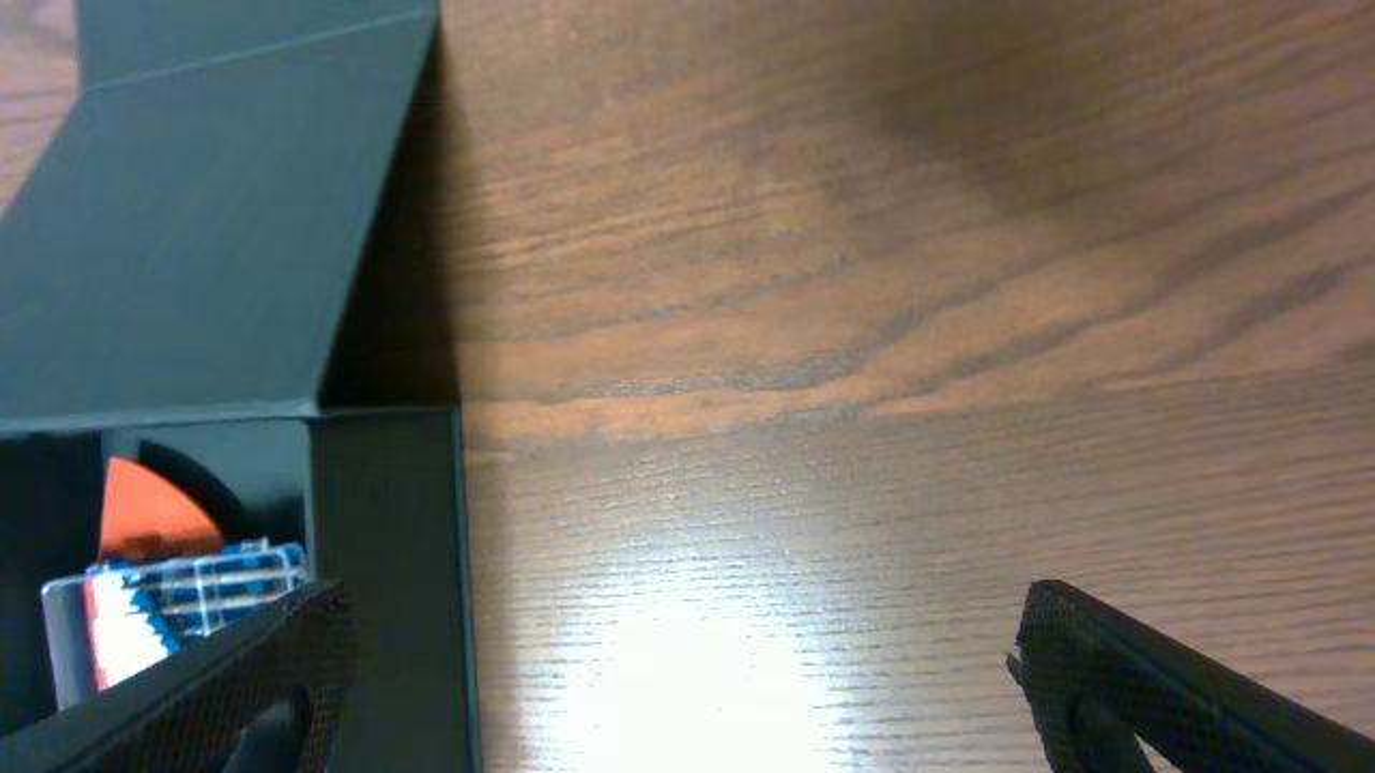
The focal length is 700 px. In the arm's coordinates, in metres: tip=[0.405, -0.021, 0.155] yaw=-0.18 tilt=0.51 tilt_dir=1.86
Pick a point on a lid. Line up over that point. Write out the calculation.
Lid: pixel (187, 217)
Going straight down, the gripper lands at: (794, 489)
Error right in the picture ≈ -0.235 m
Error up in the picture ≈ 0.104 m
Picture right, in the arm's axes = (cos(yaw), sin(yaw)) = (cos(-0.18), sin(-0.18)) = (0.984, -0.179)
Picture up, in the arm's axes = (-sin(yaw), cos(yaw)) = (0.179, 0.984)
Move = error right · picture right + error up · picture up = -0.235 · (0.984, -0.179) + 0.104 · (0.179, 0.984) = (-0.213, 0.144) m
Target = tip + move = (0.405, -0.021) + (-0.213, 0.144) = (0.192, 0.123) m
Distance to move = √((-0.213)² + 0.144²) = 0.257 m
Lined up already (within 0.02 m)? 0.257 ≥ 0.02, so no
